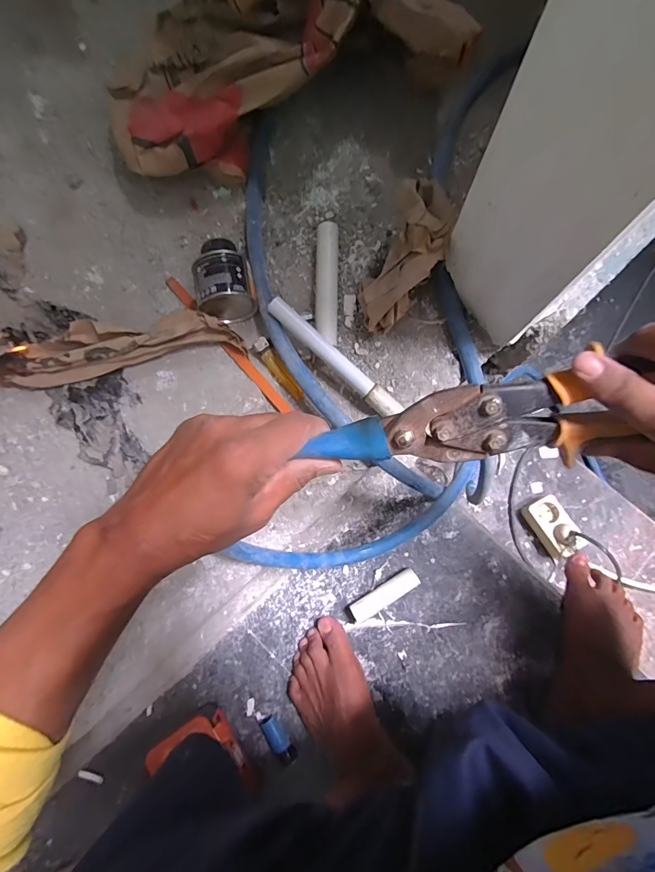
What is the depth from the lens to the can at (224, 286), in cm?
46.7
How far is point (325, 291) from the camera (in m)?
0.470
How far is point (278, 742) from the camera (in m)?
0.521
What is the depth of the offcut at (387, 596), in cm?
55.7
